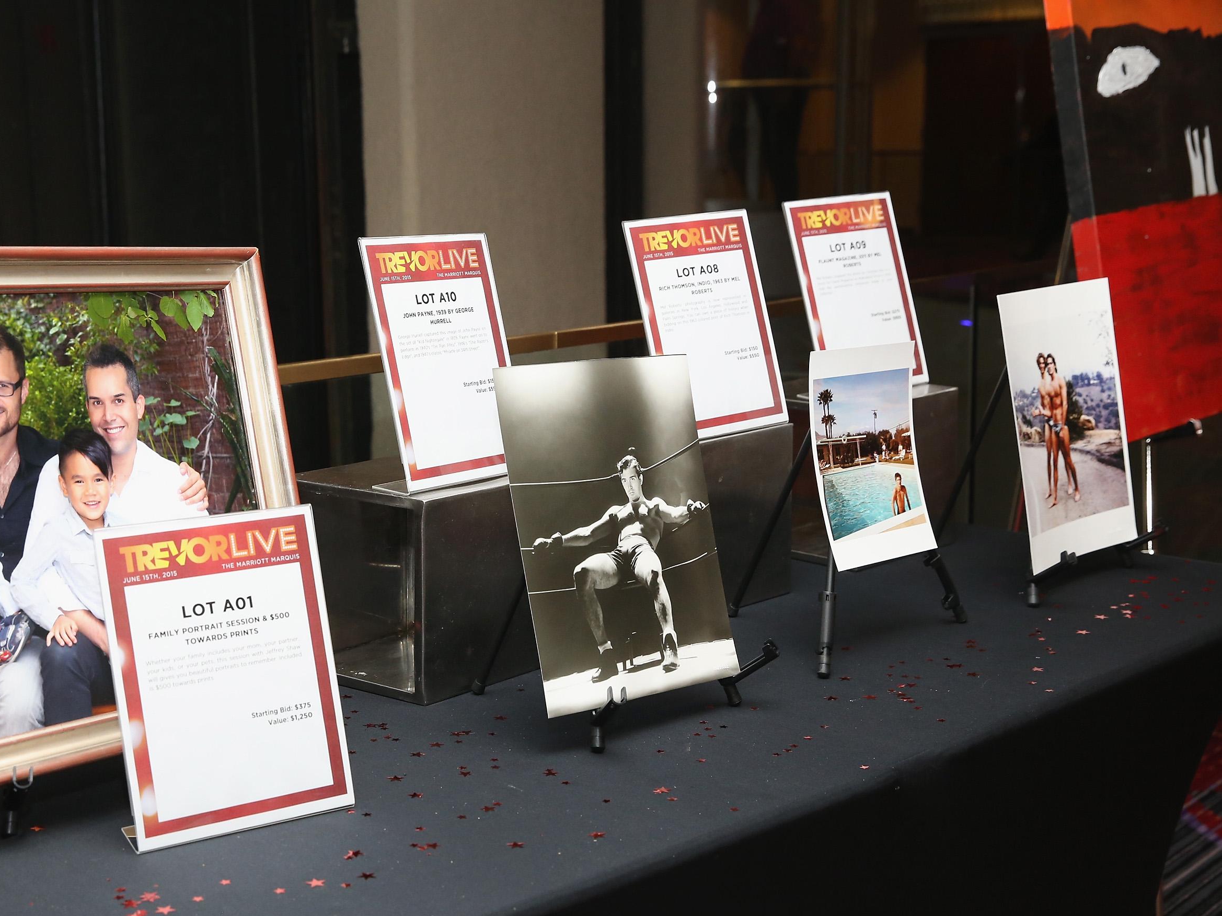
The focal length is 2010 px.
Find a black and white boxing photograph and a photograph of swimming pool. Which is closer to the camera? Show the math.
Black and white boxing photograph: at (614, 528), depth ≈ 209.5 cm
Photograph of swimming pool: at (868, 455), depth ≈ 235.4 cm
Comparison: 209.5 < 235.4
Closer: black and white boxing photograph
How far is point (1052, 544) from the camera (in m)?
2.545
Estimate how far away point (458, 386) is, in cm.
228.8
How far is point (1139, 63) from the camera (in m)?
2.986
